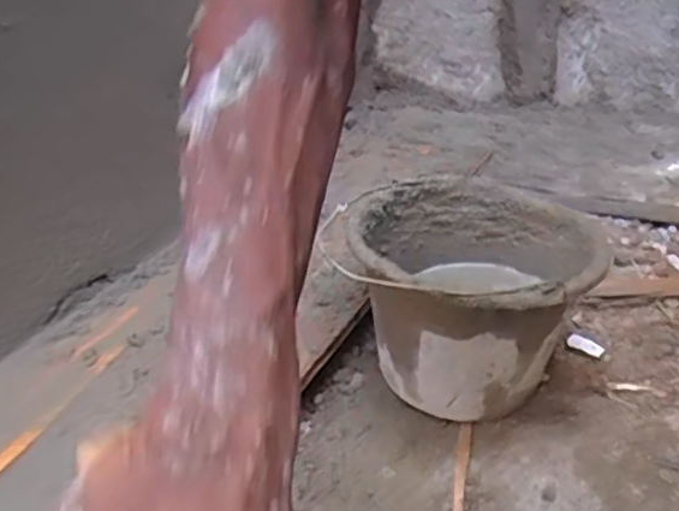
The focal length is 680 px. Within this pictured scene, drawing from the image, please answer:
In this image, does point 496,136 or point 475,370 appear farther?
point 496,136

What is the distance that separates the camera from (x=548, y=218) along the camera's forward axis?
858 millimetres

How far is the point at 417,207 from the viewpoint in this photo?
2.837 ft

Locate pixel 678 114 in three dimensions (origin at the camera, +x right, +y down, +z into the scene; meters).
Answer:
(0.670, -0.277, 1.279)

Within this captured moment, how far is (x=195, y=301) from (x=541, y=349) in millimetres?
561

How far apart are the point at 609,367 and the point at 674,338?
0.11 m

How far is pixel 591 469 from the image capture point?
0.73 m

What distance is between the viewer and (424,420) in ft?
2.65

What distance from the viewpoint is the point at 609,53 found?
1.30 metres

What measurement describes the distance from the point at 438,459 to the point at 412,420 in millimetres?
60

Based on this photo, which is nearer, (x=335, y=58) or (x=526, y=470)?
(x=335, y=58)

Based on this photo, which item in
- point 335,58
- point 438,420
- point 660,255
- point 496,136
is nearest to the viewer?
point 335,58

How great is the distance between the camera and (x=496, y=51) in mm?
1440

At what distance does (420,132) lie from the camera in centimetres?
142.3

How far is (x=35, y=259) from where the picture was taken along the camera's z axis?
891 mm

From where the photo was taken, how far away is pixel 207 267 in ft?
0.95

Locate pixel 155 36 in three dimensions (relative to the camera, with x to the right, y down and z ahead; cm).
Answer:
(-30.9, -37.1, 116.2)

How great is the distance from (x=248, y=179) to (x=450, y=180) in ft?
2.00

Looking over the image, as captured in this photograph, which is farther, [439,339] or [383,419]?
[383,419]

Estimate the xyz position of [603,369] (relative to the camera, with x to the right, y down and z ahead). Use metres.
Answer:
(0.340, 0.146, 0.864)

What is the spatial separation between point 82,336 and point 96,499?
657mm

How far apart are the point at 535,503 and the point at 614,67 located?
3.061ft

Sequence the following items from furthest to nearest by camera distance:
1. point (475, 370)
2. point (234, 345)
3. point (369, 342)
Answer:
point (369, 342)
point (475, 370)
point (234, 345)
